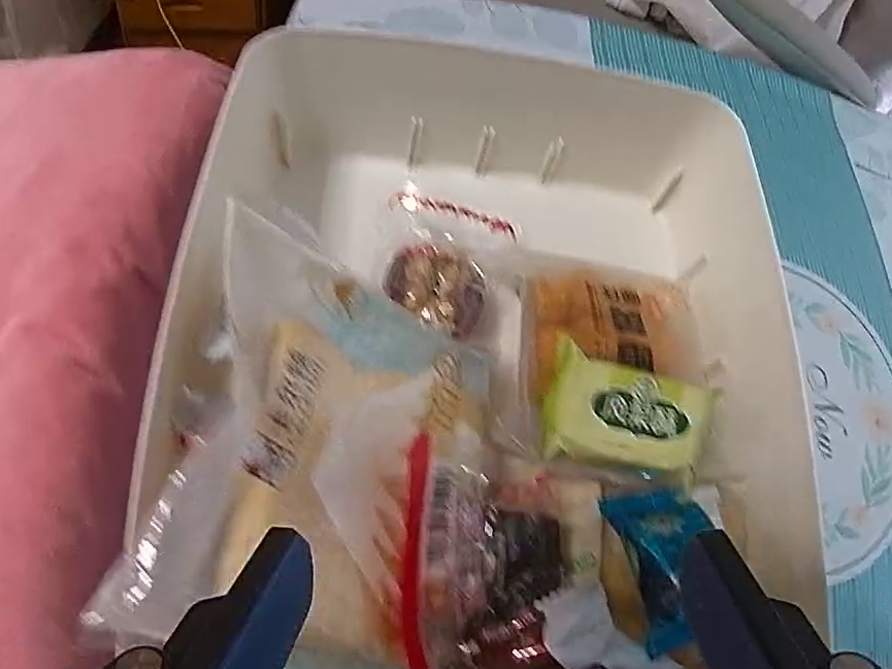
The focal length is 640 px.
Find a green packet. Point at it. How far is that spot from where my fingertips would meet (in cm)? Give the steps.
Where the fingertips would meet: at (488, 543), depth ≈ 13.1 cm
Green packet: at (604, 410), depth ≈ 23.6 cm
Forward = object depth - fingertip depth = 23.6 - 13.1 = 10.5 cm
Right of the fingertips ≈ 4.4 cm
Down from the fingertips ≈ -2.2 cm
Straight-line distance = sqrt(forward^2 + right^2 + down^2) = sqrt(10.5^2 + 4.4^2 + (-2.2)^2) = 11.6 cm
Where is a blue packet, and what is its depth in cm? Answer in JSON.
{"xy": [656, 523], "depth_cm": 22.7}
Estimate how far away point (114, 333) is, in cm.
40.3
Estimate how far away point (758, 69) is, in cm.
45.5
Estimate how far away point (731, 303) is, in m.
0.29
